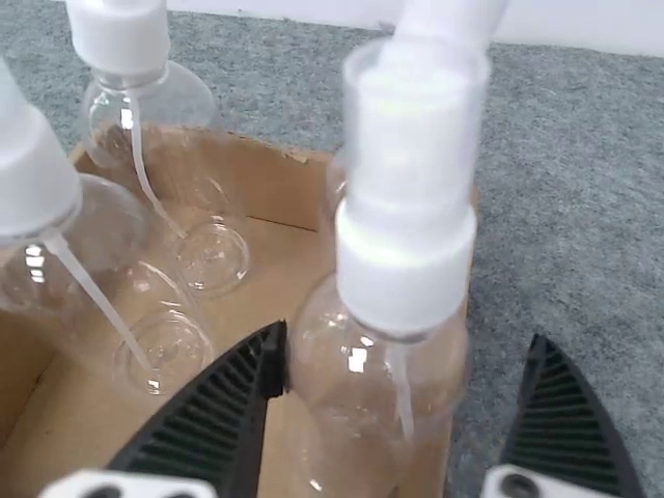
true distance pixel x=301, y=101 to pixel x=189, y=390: 12.0 inches.
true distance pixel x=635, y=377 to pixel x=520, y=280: 2.9 inches.
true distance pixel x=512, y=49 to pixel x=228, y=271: 11.6 inches.
